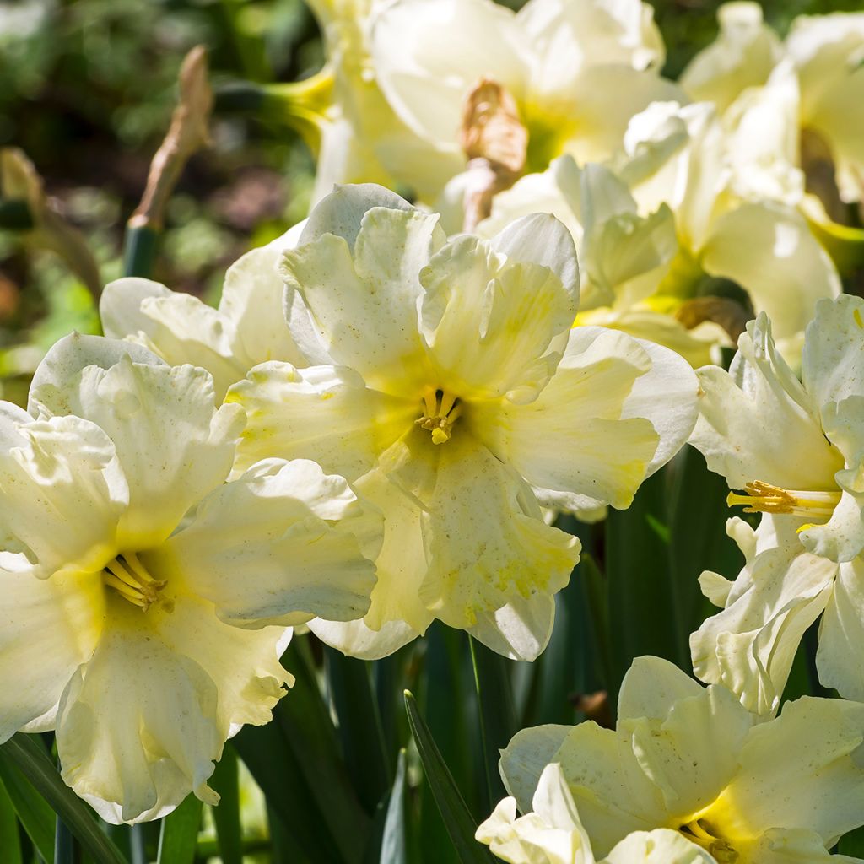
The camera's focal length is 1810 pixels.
The estimated depth of the white petal @ (279, 547) from the camera is fourteen inches.
From the viewpoint of this photo, the narcissus bloom @ (459, 410) is sixteen inches away.
The surface at (636, 439) is at a depth of fifteen inches.
In this image, the depth of the surface at (641, 450) is roughly fifteen inches.
From the white petal @ (279, 547) to the surface at (392, 312) it is two inches.
From where the picture was taken, the surface at (392, 312) is about fifteen inches away.
The 3D distance between the narcissus bloom @ (459, 410) and the surface at (80, 659) comes to four inches.
